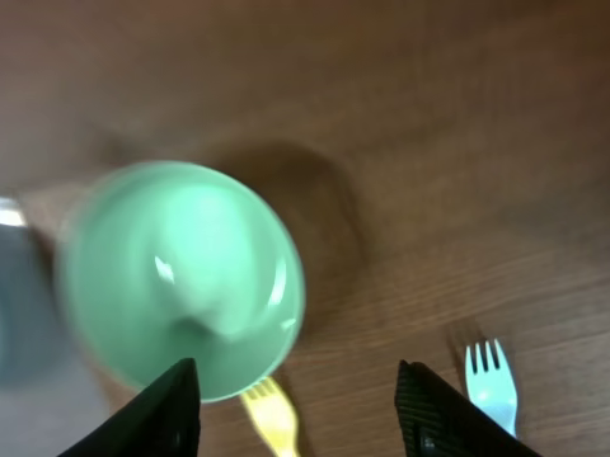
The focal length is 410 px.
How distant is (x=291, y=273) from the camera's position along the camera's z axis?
23.9 centimetres

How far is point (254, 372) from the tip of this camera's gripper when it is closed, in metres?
0.14

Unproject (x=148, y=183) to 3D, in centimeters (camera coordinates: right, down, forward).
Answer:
(-8.6, -2.5, 22.6)

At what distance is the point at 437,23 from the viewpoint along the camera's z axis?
0.21 m

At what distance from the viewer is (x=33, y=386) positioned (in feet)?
0.91

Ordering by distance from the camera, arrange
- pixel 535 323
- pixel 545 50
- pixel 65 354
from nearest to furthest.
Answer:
1. pixel 545 50
2. pixel 535 323
3. pixel 65 354

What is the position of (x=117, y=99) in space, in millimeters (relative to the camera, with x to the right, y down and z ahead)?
(-110, -76, 241)

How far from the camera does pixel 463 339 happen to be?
0.775 feet

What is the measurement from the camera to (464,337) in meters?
0.24

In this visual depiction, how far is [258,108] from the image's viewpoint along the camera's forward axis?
0.23 metres

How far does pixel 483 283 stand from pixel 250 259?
0.438 ft

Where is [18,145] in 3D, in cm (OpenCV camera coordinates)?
(-17.6, -5.1, 25.3)

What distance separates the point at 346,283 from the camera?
0.24 meters

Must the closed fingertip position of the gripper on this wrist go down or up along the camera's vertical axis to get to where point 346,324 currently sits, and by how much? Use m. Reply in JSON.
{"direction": "down", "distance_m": 0.022}

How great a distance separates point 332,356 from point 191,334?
8.6 cm

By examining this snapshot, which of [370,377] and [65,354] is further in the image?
[65,354]

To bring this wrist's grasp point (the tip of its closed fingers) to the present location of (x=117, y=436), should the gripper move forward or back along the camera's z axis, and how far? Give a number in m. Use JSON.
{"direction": "back", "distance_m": 0.036}

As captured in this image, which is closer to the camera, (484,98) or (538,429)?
(484,98)

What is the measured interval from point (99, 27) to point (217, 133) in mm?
92

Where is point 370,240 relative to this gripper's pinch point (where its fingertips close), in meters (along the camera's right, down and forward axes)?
(0.037, -0.028, 0.140)

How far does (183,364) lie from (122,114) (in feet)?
0.66

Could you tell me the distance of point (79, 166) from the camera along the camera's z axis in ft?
0.82

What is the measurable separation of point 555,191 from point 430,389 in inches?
7.40

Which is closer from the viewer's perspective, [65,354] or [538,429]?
[538,429]

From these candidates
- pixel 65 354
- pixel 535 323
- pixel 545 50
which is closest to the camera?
pixel 545 50

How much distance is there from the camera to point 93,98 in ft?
0.80

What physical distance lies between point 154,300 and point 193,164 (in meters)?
0.08
